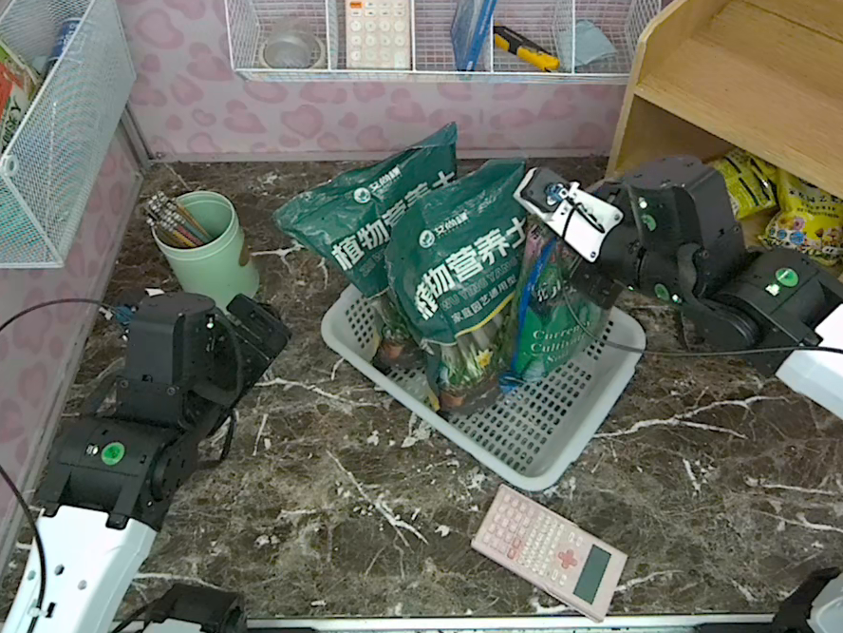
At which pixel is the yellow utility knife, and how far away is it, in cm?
(527, 49), 98.6 cm
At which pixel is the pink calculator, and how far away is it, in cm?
(556, 554), 80.9 cm
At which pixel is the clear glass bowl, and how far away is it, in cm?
(278, 51), 98.4 cm
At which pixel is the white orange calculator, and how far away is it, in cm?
(377, 5), 95.5 cm
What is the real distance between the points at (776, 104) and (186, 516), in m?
0.86
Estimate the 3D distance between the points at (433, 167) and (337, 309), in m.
0.23
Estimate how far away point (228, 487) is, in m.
0.88
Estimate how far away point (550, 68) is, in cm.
97.4
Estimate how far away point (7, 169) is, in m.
0.70
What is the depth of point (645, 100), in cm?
86.3
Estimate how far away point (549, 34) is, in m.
1.04
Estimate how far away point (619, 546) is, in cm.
82.7
